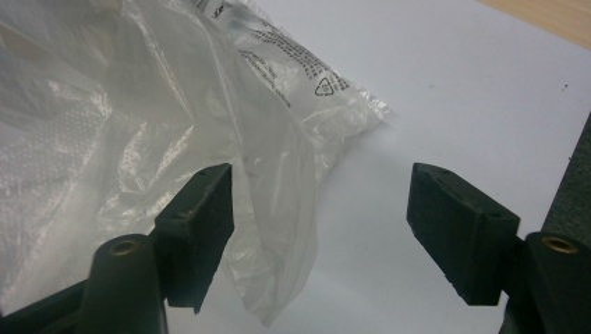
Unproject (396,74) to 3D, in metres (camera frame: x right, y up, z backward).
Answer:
(0.104, 0.094, -0.305)

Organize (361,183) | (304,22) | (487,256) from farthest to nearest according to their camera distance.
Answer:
(304,22)
(361,183)
(487,256)

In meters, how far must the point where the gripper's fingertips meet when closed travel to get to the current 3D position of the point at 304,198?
0.149

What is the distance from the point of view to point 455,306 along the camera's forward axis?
9.47 inches

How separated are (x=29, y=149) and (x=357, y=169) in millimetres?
300

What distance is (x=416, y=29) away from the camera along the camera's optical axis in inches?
12.59

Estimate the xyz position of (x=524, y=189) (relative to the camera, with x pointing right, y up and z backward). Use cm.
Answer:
(20.2, -2.0, -26.3)

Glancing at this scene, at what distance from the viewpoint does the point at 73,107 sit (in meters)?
0.288

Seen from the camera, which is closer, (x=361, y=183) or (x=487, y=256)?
(x=487, y=256)

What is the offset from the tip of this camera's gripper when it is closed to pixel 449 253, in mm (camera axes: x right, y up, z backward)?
(32, -15, 32)

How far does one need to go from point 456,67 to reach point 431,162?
4.23 inches

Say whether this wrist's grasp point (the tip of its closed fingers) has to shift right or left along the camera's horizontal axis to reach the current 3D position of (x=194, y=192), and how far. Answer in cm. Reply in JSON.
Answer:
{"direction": "left", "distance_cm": 3.6}

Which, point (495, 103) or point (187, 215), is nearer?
point (187, 215)

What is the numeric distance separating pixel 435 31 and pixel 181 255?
0.347 m

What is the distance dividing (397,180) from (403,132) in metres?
0.047

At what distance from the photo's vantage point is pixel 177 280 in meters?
0.070

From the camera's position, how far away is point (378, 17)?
32.8 centimetres

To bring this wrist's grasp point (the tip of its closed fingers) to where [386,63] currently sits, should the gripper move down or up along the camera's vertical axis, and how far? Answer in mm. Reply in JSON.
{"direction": "up", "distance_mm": 115}

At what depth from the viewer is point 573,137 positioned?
27.2 cm

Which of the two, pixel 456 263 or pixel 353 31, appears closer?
pixel 456 263

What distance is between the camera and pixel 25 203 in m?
0.264

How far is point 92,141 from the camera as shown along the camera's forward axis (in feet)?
0.920

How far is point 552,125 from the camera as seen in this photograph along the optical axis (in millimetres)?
277

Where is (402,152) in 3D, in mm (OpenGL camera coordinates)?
(100, 14, -281)

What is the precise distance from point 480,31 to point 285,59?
20.8cm

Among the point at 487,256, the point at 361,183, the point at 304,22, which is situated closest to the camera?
the point at 487,256
